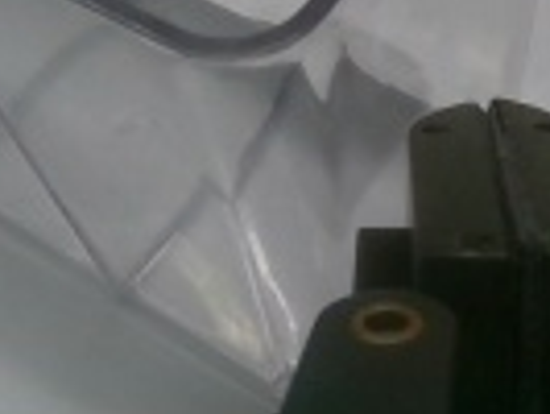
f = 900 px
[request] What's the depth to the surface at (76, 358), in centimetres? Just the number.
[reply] 15.1
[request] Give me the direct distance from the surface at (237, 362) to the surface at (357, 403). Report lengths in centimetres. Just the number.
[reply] 7.9
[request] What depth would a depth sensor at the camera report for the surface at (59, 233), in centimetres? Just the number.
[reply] 15.1
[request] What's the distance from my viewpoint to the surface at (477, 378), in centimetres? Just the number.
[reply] 7.7
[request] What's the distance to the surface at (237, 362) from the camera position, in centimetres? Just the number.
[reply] 14.1
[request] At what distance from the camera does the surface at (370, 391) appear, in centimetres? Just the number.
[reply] 6.4
